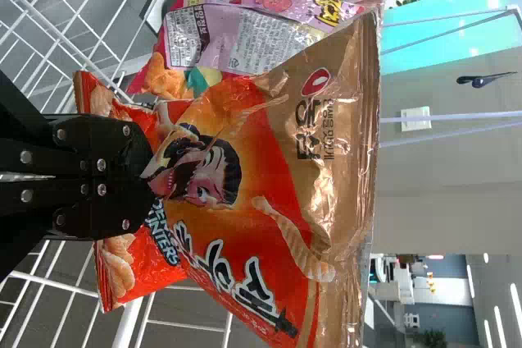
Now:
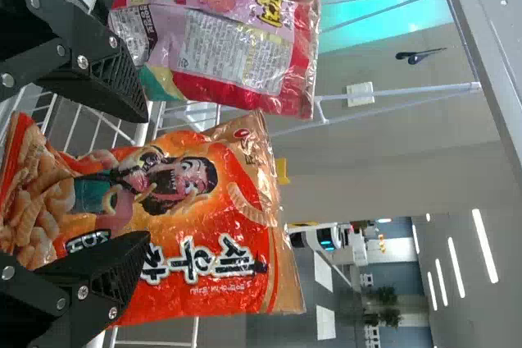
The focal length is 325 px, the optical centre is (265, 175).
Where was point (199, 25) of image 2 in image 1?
[253, 23]
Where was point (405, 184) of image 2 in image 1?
[462, 217]
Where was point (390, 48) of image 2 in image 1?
[450, 73]
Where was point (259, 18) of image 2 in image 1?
[316, 18]
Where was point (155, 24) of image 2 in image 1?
[208, 24]
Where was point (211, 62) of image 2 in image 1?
[262, 62]
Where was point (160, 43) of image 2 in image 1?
[211, 44]
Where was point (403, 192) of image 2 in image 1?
[460, 226]
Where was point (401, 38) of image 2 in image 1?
[461, 62]
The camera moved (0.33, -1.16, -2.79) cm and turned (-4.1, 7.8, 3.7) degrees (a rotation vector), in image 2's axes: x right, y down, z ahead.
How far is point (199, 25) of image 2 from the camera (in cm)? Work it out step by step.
Same point in image 1: (253, 23)
Lens distortion: small
Corrected for the turn = (253, 23) rotated by (4.1, -7.8, -3.7) degrees = (196, -7)
Parallax in y = -7 − 25 = -32 px
Pixels from centre = -7 − 175 = -182 px
Depth = (focal length × move down − pixels from centre × move ahead) ÷ parallax = (325 × (-1.16) − (-182) × (-2.79)) ÷ (-32) = (-377 − 507.78) ÷ (-32) = -884.78 ÷ (-32) = 27.6 cm
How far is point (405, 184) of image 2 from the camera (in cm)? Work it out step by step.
Same point in image 1: (462, 217)
Lens distortion: small
Corrected for the turn = (462, 217) rotated by (4.1, -7.8, -3.7) degrees = (406, 181)
Parallax in y = 181 − 184 = -3 px, too small to triangulate
Estimated depth ≈ 152.6 cm
